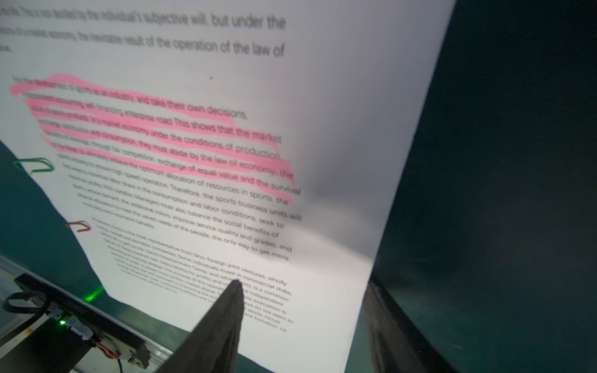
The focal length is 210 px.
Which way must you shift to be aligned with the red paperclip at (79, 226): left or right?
Left.
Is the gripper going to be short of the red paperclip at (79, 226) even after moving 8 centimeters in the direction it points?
No.
